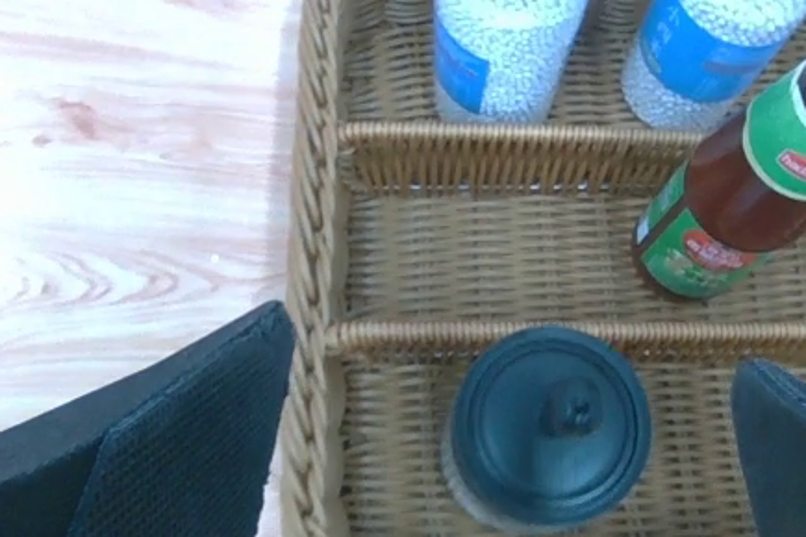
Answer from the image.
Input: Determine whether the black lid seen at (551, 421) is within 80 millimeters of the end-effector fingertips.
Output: No.
